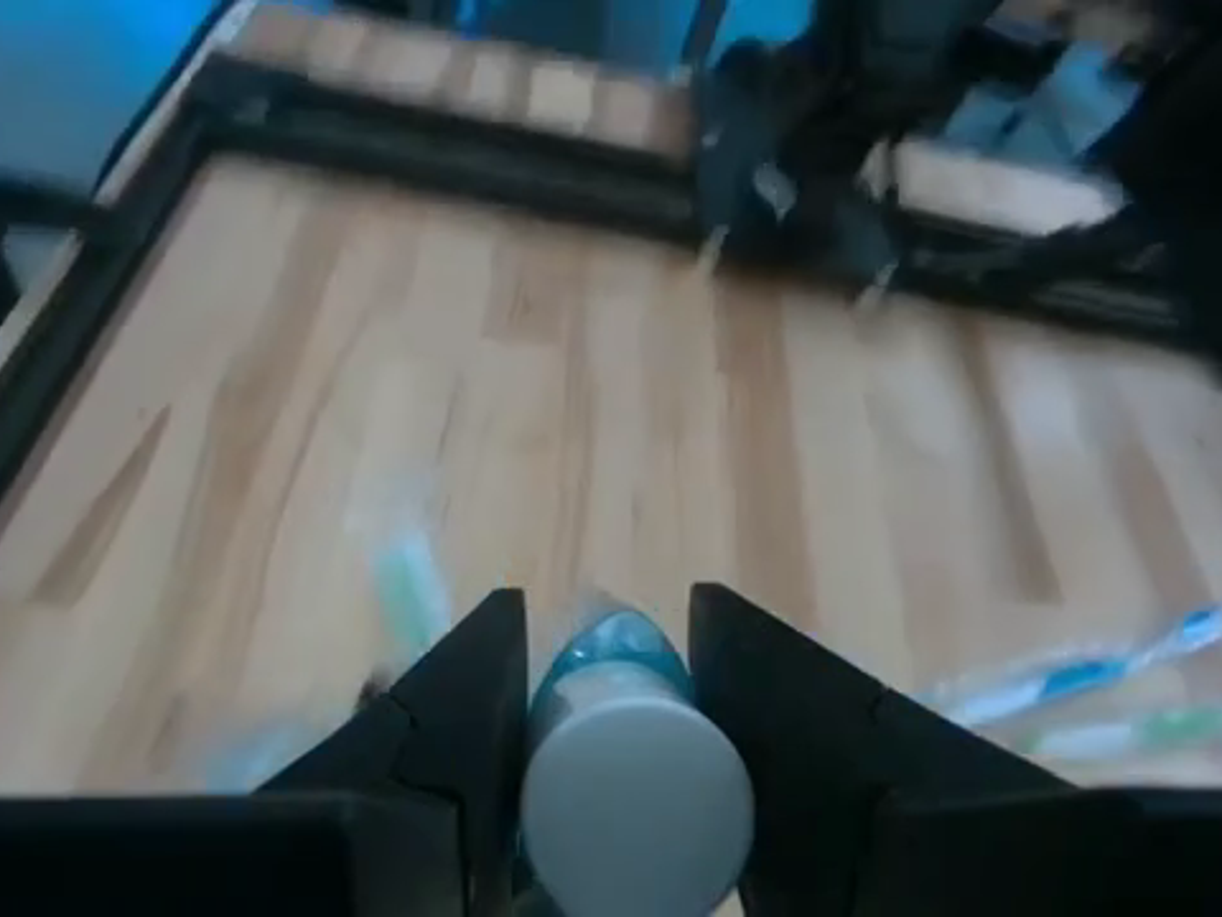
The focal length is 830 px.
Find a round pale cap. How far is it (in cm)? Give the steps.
Location: (635, 790)
Opposite edges: (523, 789), (749, 789)
Size in pixels = 749 - 523 = 226 px
True size: about 2.1 cm
Depth = focal length * true size / size in pixels = 830 * 2.1 / 226 = 7.7 cm
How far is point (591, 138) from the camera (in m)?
0.541
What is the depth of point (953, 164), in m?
0.625
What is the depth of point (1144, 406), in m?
0.503
